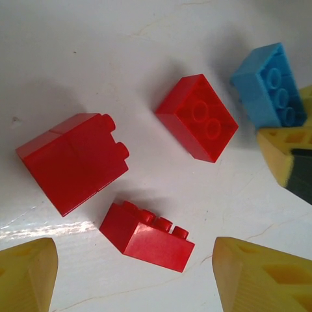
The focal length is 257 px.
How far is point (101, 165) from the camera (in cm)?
11.7
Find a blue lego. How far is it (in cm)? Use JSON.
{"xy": [268, 84], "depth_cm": 16.4}
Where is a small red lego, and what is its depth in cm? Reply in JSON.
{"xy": [146, 235], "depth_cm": 13.6}
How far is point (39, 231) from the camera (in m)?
0.140
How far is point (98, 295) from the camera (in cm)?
16.5
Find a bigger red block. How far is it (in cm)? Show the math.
Pixel: (72, 161)
Edges: (38, 184), (111, 133)
Size in pixels = √((111 - 38)² + (184 - 133)²) = 89 px
Actual size ≈ 3.8 cm
Depth = focal length · actual size / size in pixels = 257 · 3.8 / 89 = 11.0 cm
